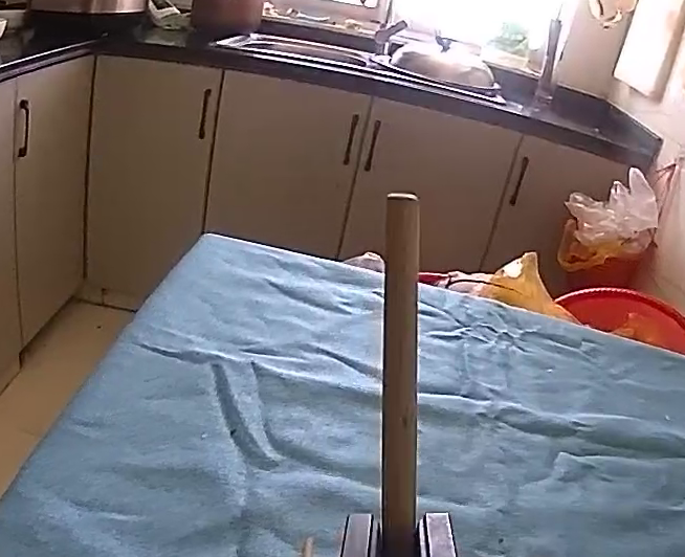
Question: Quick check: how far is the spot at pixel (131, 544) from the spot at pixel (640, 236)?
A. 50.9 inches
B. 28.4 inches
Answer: A

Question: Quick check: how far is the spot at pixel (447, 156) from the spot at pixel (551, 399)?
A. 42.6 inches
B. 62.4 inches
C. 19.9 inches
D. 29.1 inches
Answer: A

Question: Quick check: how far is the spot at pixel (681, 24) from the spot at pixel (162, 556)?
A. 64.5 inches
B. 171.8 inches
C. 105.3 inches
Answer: A

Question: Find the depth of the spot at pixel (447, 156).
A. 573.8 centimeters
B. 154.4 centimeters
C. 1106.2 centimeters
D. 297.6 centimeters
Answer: B

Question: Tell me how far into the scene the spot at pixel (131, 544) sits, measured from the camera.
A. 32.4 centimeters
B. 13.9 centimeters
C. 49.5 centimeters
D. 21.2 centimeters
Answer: A

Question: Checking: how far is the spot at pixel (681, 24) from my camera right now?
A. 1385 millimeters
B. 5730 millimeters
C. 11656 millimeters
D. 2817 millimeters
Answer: A

